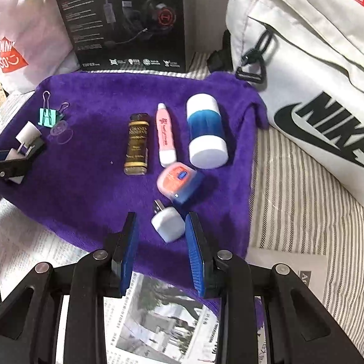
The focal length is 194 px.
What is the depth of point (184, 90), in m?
0.224
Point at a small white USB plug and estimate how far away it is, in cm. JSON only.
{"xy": [168, 222], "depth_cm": 14.7}
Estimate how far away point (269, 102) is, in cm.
18.1
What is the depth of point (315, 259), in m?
0.125
